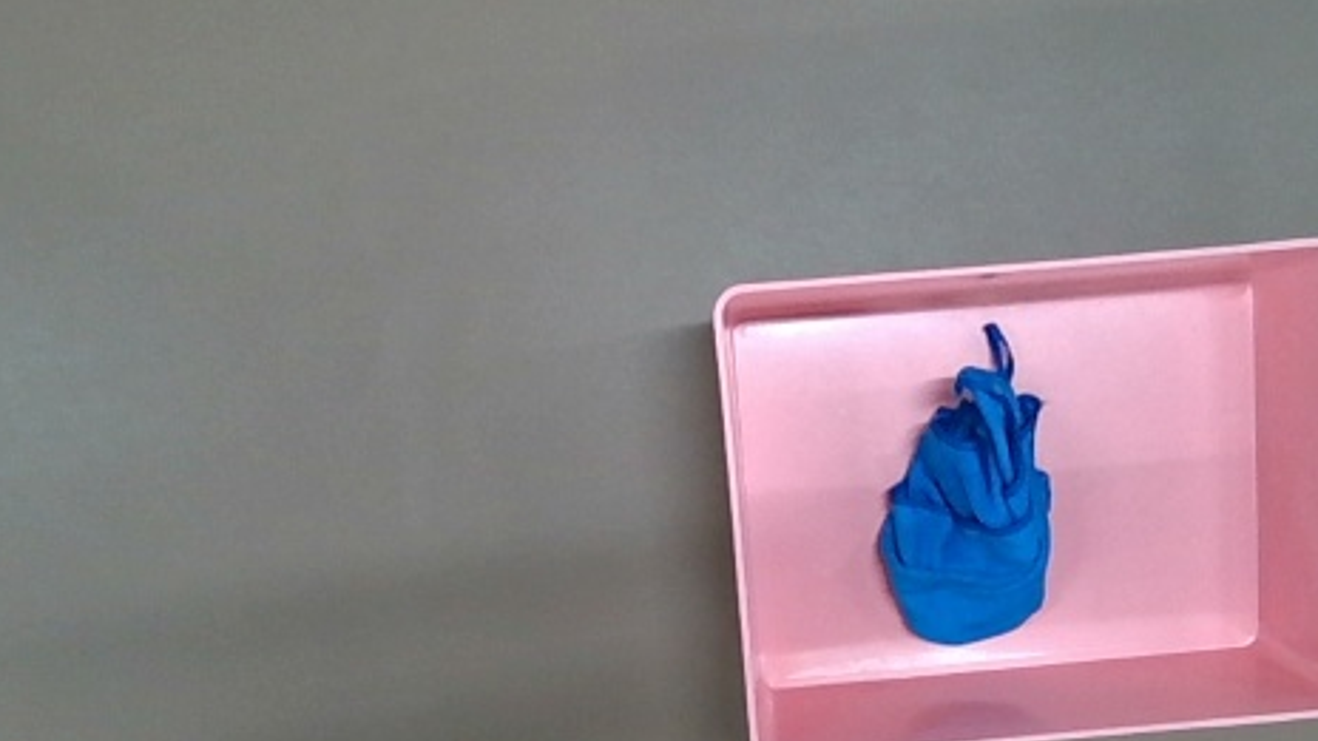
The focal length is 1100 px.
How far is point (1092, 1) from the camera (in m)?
0.596
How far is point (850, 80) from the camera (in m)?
0.601
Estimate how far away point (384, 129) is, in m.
0.600
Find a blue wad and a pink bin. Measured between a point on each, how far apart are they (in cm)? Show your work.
Blue wad: pixel (961, 543), depth ≈ 61.4 cm
Pink bin: pixel (1202, 379), depth ≈ 62.8 cm
Gap in the image plane ≈ 17.1 cm
Depth gap = 62.8 - 61.4 = 1.4 cm
Distance = sqrt(gap in the image plane^2 + depth gap^2) = sqrt(17.1^2 + 1.4^2) = 17.2 cm
